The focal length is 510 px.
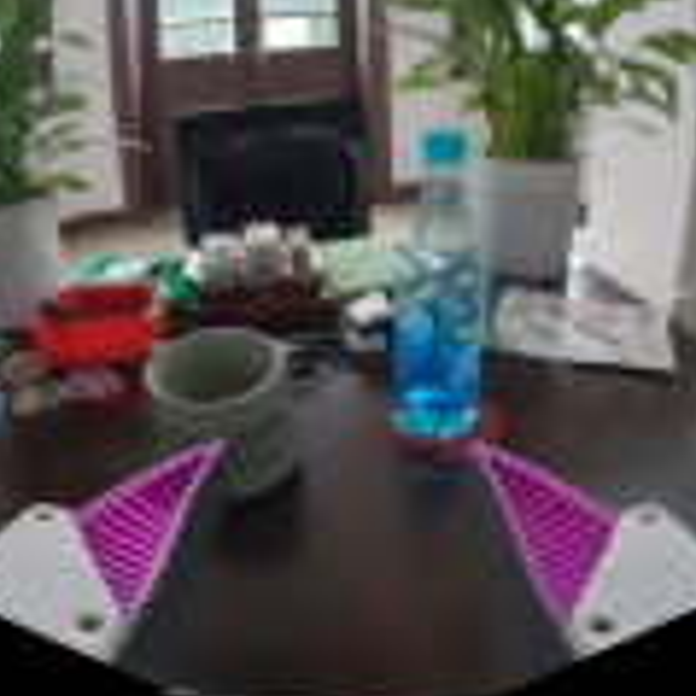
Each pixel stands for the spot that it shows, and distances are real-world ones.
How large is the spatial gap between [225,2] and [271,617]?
144.26 inches

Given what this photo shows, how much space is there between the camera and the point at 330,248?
644 millimetres

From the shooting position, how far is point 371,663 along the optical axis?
0.241 metres

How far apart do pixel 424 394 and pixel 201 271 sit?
332 mm

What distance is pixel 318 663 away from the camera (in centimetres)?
24.3

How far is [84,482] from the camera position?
35.6cm

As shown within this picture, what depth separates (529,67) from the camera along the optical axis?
0.528 metres

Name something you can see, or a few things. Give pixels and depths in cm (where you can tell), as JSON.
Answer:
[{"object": "clear water bottle", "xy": [435, 295]}, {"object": "dark round table", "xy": [330, 564], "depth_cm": 30.4}, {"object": "dark green cup", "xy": [225, 400]}]

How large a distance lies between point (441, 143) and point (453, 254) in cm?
6.7

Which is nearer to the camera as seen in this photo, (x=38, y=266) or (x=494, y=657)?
(x=494, y=657)

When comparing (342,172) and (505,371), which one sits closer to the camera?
(505,371)

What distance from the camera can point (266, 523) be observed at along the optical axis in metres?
0.334

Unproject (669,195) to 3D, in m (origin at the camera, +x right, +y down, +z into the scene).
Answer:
(0.791, -0.332, 1.027)

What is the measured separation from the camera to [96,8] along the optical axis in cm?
243.4

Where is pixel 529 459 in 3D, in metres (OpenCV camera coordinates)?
(0.135, 0.088, 0.364)

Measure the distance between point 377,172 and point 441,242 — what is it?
3223 millimetres

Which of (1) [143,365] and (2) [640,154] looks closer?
(1) [143,365]

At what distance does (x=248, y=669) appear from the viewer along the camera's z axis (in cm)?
23.8
